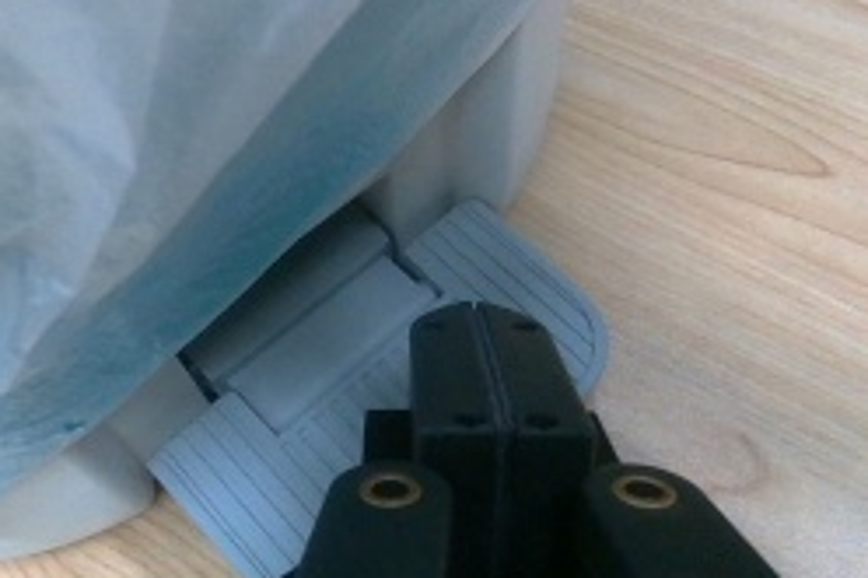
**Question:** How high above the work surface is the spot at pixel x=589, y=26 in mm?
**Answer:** ~0 mm

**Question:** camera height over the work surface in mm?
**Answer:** ~116 mm

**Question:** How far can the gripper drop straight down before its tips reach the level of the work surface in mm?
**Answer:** ~15 mm

